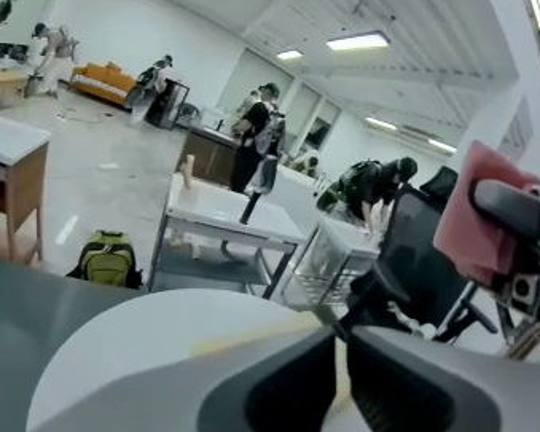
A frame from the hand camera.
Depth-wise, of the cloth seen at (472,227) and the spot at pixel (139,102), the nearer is the cloth seen at (472,227).
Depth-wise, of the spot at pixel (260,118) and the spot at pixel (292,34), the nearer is the spot at pixel (260,118).
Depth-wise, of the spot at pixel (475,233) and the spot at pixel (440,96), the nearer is the spot at pixel (475,233).
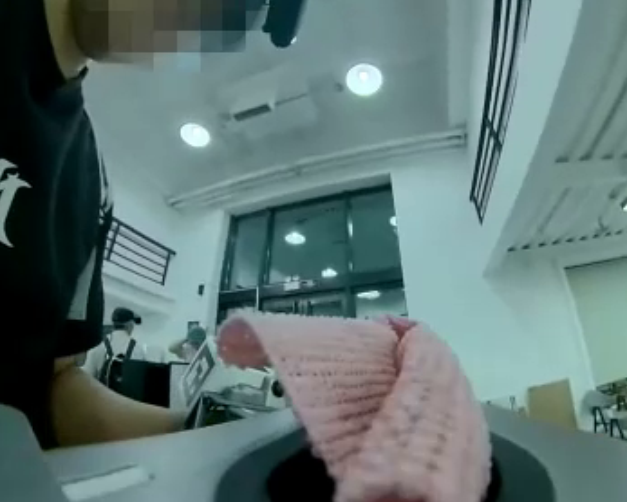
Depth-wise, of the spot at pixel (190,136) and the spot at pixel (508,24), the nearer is the spot at pixel (508,24).
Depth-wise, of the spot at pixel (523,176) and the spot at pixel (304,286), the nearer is the spot at pixel (523,176).
